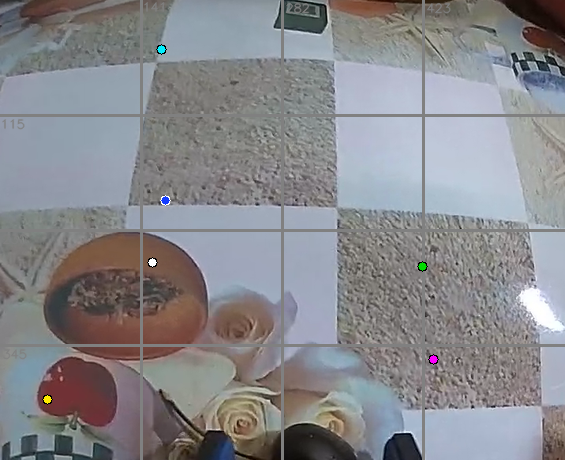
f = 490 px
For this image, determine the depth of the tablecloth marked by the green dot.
Maybe 14.7 cm.
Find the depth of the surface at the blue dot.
15.4 cm from the camera.
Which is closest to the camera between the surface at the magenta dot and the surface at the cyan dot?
The surface at the magenta dot.
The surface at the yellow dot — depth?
12.9 cm, roughly.
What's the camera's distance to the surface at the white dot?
Its depth is about 14.6 cm.
